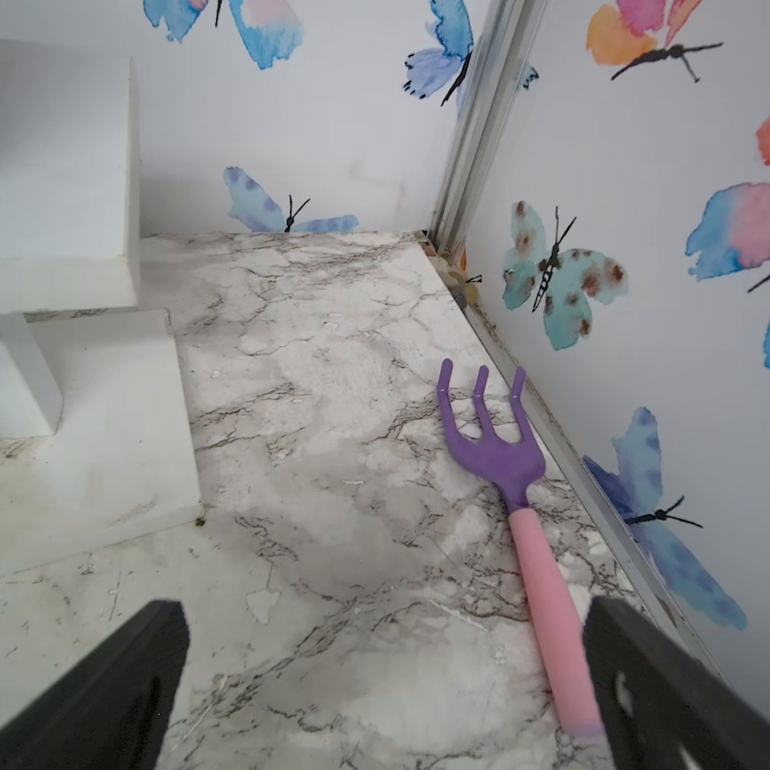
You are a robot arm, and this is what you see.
Distance of the fork from the gripper fingertips in meters? A rough figure will do. Number only. 0.21
